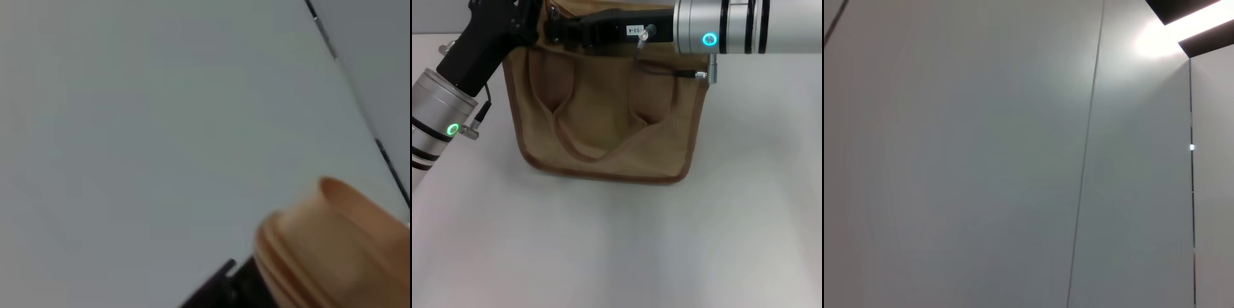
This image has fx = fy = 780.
**Question:** How far away from the viewer does point (x=199, y=53) sit?
**Answer:** 72.3 centimetres.

**Question:** Along the viewing direction, how far away is point (x=394, y=66)?
**Answer:** 67.5 centimetres.

**Question:** Could you estimate how far point (x=215, y=259) is from the camera?
**Answer:** 75.8 centimetres.

**Question:** what depth is point (x=113, y=285) at
**Answer:** 73.2 centimetres.

**Question:** Distance of point (x=169, y=156) from the lens?
**Answer:** 72.9 centimetres.

**Question:** Please tell me the depth of point (x=29, y=255) as seen from the camera.
**Answer:** 70.5 centimetres.

